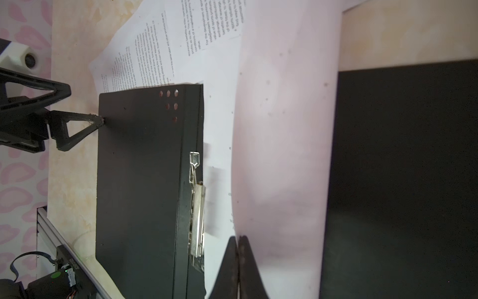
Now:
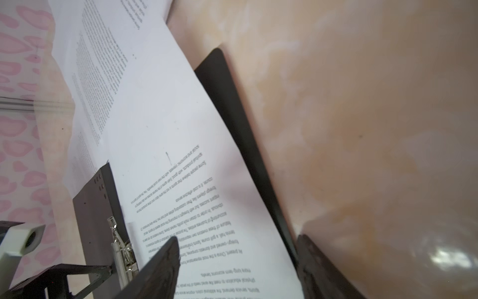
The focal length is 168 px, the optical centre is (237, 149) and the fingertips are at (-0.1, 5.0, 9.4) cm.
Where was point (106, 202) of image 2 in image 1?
[175, 127]
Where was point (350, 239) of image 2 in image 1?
out of view
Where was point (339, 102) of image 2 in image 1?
out of view
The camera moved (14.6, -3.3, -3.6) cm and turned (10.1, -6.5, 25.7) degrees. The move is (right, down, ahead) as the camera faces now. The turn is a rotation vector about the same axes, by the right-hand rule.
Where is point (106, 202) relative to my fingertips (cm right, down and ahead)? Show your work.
Same point in image 1: (175, 127)
Lens distortion: small
Without the rotation = (175, 127) rotated by (-10.1, 6.5, -25.7) degrees = (198, 180)
Parallax in x = 198 - 106 = 92 px
Pixels from centre = 198 - 237 = -39 px
Depth = (focal length × move right - pixels from centre × move ahead) / parallax = (168 × 14.6 - (-39) × (-3.6)) / 92 = (2452.8 - 140.4) / 92 = 2312.4 / 92 = 25.1 cm
Right of the camera ≈ -19.7 cm
Down from the camera ≈ 7.4 cm
Offset = (right, down, depth) - fingertips = (-19.7, 7.4, 25.1) - (-0.1, 5.0, 9.4) = (-19.6, 2.4, 15.7) cm
Is that point where the fingertips would close? no
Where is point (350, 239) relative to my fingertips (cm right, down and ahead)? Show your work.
Same point in image 1: out of view, so can't triangulate
Estimated depth ≈ 8.1 cm
Right of the camera ≈ 5.4 cm
Down from the camera ≈ 4.1 cm
Offset = (right, down, depth) - fingertips = (5.4, 4.1, 8.1) - (-0.1, 5.0, 9.4) = (5.5, -0.9, -1.3) cm
Is that point where the fingertips would close? no
